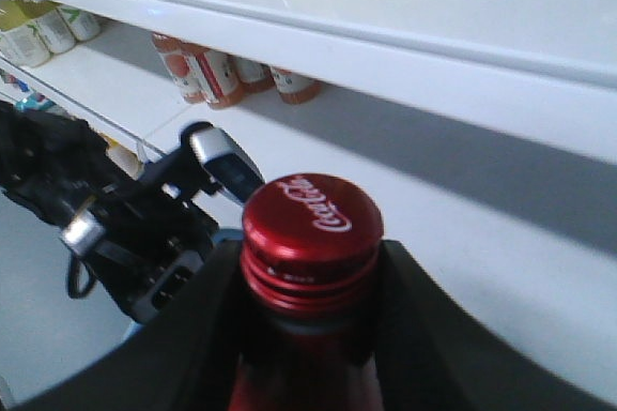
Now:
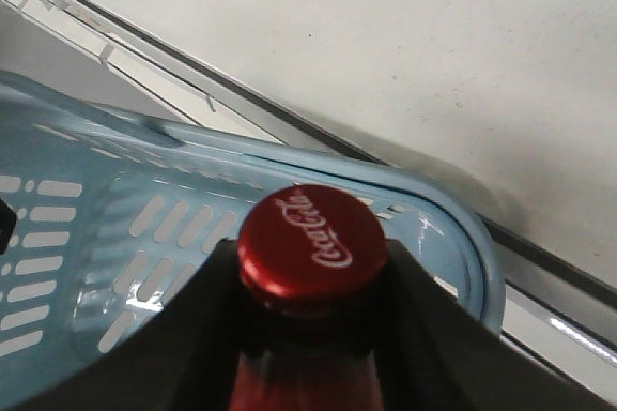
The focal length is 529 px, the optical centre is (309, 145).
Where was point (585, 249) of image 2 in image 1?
hidden
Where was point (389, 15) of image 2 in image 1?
[430, 230]
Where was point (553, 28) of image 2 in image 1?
[530, 260]
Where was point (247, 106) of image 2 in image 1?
hidden
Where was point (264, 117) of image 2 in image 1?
hidden
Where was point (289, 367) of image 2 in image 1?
moved
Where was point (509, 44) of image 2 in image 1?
[505, 263]
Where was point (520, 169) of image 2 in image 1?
[513, 334]
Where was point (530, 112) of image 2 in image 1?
[519, 304]
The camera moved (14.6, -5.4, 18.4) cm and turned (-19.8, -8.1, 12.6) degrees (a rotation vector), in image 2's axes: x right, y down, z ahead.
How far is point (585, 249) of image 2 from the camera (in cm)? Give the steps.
In image 1: hidden, so can't triangulate
Depth ≈ 21.8 cm
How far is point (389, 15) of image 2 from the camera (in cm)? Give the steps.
In image 1: (430, 230)
Lens distortion: small
Corrected for the turn = (430, 230) rotated by (19.8, 8.1, -12.6) degrees = (510, 7)
Disparity in x = 510 - 389 = 121 px
Pixels from centre = 510 - 309 = 201 px
Depth = (focal length * move right - pixels from centre * move ahead) / disparity = (529 * 14.6 - 201 * 18.4) / 121 = (7723.4 - 3698.4) / 121 = 4025 / 121 = 33.3 cm
